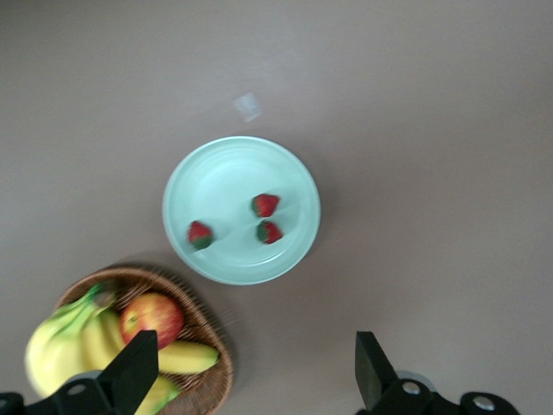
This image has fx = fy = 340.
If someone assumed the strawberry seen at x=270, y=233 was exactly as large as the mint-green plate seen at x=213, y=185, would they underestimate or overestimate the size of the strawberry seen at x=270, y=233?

overestimate

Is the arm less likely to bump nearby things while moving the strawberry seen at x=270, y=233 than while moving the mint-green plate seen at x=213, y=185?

yes

